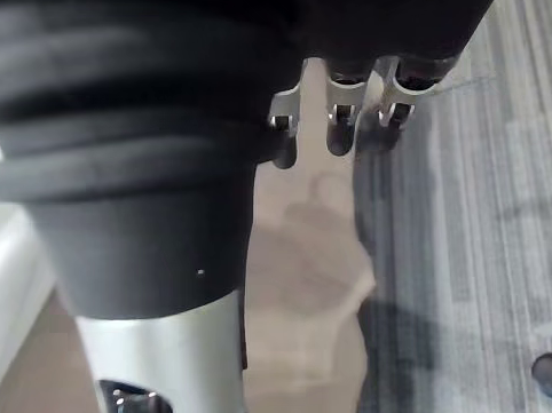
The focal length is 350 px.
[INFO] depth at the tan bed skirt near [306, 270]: 14.0 in
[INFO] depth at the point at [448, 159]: 27.1 in
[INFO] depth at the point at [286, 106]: 5.5 in
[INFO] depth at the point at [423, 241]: 25.8 in
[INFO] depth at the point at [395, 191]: 28.8 in
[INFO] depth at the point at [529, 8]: 27.9 in
